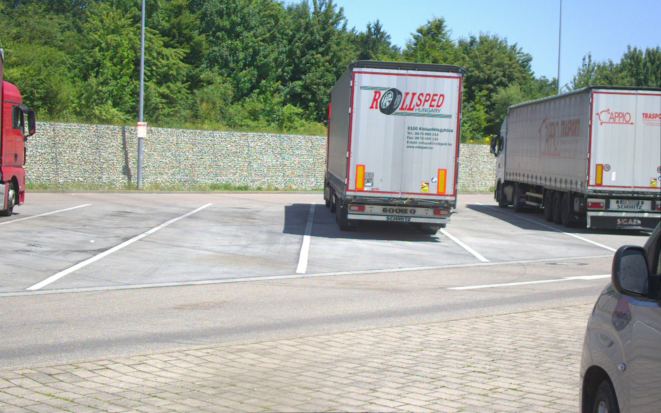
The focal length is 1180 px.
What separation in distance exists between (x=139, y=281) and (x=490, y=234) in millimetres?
14913

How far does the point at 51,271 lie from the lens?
1767cm

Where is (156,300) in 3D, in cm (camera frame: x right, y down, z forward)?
(-211, 120, 1447)

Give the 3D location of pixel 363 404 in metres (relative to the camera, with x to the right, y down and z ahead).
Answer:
(0.22, 1.26, 7.42)

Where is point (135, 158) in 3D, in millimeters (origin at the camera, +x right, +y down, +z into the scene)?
(-7899, -1776, 48357)

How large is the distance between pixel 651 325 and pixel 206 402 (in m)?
3.38

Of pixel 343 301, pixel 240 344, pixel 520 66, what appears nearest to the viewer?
pixel 240 344

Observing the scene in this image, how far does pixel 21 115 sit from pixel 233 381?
2269 cm

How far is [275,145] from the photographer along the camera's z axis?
5400 centimetres

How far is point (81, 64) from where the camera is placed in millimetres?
51834

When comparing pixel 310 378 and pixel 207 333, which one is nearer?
pixel 310 378

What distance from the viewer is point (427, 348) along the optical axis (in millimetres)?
9736

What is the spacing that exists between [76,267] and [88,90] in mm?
33214

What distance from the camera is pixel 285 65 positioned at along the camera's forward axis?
58139mm

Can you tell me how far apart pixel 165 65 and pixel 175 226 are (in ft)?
85.8

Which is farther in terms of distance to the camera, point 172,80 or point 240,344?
point 172,80

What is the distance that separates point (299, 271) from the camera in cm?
1945

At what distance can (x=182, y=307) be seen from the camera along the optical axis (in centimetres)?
1371

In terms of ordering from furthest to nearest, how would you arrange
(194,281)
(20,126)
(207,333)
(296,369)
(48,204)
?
(48,204) → (20,126) → (194,281) → (207,333) → (296,369)

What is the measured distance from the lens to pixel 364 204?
2865 cm

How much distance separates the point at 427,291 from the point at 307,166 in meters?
39.3

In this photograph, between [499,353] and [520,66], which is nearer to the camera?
[499,353]

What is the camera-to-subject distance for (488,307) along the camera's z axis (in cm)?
1396
